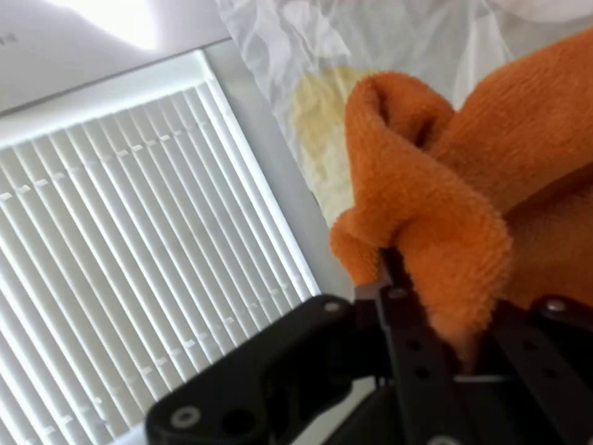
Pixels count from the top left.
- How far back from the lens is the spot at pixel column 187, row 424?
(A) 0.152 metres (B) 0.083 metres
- (B)
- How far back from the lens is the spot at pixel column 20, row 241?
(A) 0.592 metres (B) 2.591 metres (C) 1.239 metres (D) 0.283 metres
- (C)
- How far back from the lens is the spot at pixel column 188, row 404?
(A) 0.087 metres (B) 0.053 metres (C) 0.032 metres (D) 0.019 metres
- (A)
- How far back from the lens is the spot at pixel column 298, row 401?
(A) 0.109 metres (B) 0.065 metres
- (A)
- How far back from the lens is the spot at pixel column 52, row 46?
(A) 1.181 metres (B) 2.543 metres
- (A)
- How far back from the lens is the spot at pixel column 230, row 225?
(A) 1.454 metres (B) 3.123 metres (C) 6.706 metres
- (A)
